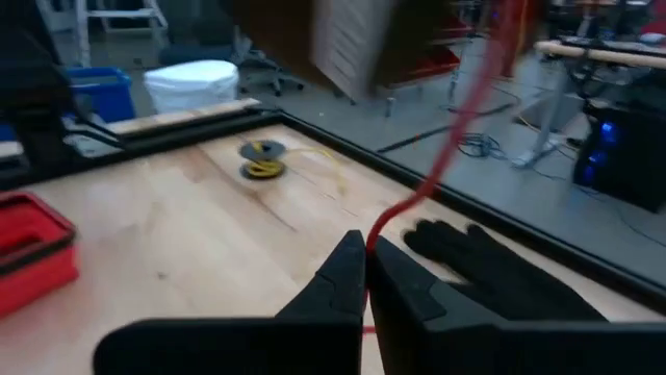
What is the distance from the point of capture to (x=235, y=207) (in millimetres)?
416

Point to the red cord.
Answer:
(373, 231)

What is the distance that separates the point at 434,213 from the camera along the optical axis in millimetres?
423

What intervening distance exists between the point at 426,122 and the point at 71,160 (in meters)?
2.77

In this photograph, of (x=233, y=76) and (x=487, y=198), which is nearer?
(x=233, y=76)

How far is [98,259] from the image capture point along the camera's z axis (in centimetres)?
33.0

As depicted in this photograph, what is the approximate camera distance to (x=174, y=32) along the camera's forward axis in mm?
2636

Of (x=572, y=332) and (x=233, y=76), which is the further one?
(x=233, y=76)

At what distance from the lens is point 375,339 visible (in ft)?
0.88

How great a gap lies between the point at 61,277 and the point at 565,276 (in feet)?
1.55

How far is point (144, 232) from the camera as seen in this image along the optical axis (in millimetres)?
368

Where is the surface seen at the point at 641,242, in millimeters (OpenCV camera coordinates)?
(1475, 255, 1604)

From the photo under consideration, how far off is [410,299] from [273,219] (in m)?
0.34

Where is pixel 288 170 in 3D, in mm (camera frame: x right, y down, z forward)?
(-69, -28, 504)

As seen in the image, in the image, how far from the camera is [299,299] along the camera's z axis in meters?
0.06

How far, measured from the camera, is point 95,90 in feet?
5.13

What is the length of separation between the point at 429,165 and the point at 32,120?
2.07 m

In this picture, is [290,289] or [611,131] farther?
[611,131]
